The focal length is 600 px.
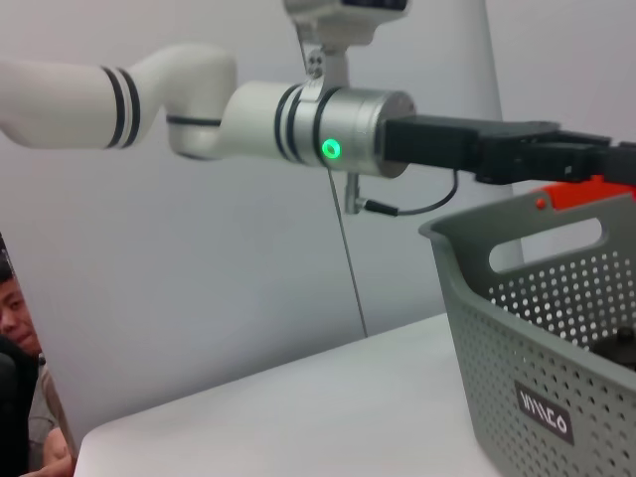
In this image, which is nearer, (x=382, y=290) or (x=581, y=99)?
(x=581, y=99)

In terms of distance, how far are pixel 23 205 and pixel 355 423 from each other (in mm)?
460

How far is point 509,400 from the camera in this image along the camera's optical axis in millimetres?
400

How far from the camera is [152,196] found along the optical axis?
29.48 inches

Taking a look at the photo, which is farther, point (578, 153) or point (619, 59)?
point (619, 59)

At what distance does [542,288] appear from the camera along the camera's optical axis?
1.791 feet

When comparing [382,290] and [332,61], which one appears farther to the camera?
[382,290]

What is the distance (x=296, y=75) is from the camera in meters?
0.77

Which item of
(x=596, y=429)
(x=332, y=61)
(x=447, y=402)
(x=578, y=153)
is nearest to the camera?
(x=596, y=429)

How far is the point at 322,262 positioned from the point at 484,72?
13.45 inches

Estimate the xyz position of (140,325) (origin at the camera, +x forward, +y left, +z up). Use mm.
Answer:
(770, 234, -107)

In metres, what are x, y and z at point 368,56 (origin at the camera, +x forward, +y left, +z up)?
(0.787, -0.057, 0.242)

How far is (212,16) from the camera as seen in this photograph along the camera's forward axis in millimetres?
731

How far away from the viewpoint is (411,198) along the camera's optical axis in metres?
0.84

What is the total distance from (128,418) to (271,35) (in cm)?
50.4

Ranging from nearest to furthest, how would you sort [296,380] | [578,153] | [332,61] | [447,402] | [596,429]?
[596,429] < [578,153] < [332,61] < [447,402] < [296,380]

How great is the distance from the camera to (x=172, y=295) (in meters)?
0.77

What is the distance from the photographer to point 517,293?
21.30 inches

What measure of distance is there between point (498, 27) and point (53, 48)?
54.3cm

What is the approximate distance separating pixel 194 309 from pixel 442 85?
44.6cm

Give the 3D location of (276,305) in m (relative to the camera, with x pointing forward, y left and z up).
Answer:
(0.813, 0.064, -0.087)

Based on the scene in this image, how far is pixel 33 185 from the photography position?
2.342ft

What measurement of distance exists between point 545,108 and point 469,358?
0.41m
